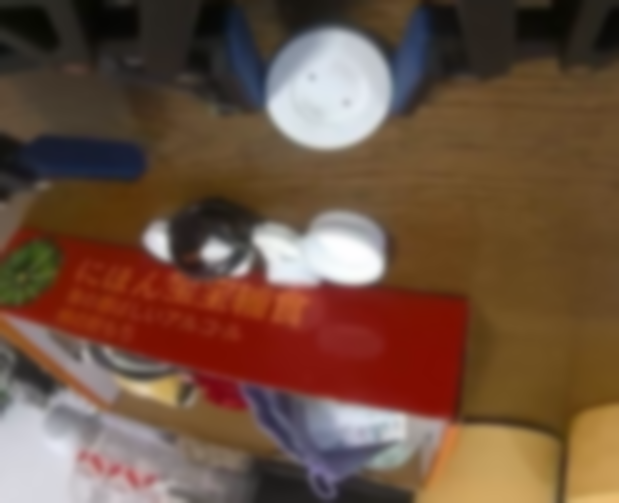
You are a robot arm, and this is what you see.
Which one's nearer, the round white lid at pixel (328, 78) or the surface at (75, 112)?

The round white lid at pixel (328, 78).

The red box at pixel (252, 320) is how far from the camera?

About 28.1 centimetres.

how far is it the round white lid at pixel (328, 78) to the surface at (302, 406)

About 19.5 centimetres.

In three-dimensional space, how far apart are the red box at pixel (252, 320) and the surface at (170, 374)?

About 12.8 centimetres.

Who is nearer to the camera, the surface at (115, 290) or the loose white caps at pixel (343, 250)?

The loose white caps at pixel (343, 250).

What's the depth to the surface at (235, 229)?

About 25.2 centimetres.

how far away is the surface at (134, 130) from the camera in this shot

About 23.1 centimetres.

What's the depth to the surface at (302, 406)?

About 28.3 centimetres.

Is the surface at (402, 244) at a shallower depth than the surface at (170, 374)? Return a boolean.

True

